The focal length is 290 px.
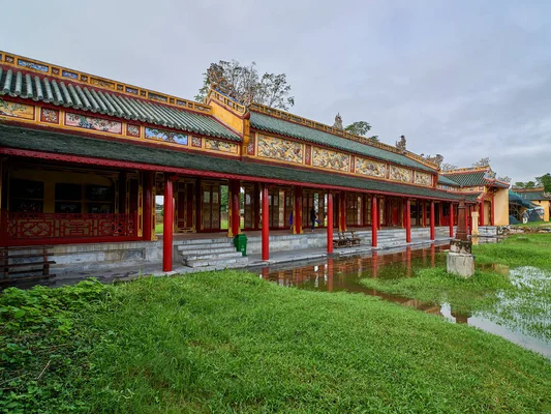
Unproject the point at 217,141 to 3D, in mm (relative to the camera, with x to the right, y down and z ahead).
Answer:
(-2295, -2631, 11855)

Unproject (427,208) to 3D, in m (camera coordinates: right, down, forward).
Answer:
(14.12, 0.14, 26.44)

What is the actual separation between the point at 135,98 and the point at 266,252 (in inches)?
311

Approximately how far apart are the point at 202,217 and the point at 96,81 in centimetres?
650

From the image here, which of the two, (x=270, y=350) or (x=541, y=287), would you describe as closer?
(x=270, y=350)

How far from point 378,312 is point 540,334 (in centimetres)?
249

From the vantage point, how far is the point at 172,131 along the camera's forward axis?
10.6m

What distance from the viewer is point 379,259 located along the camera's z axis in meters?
12.0

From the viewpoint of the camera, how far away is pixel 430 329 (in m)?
4.20

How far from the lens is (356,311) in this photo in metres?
4.96

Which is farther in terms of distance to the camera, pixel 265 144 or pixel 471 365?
pixel 265 144

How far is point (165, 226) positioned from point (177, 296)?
3610 millimetres

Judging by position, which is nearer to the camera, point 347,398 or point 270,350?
point 347,398

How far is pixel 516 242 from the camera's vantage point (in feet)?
55.2

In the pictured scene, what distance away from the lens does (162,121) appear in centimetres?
1024

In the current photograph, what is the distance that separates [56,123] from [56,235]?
10.4ft

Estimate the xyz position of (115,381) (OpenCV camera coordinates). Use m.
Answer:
(-1.53, 1.67, 2.89)

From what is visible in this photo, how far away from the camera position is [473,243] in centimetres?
1742

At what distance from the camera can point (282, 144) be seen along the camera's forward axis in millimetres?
14108

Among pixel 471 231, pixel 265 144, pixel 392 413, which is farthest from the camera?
pixel 471 231

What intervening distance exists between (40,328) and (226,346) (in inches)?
85.7

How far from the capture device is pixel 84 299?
187 inches

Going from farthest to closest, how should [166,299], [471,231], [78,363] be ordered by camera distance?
[471,231] → [166,299] → [78,363]
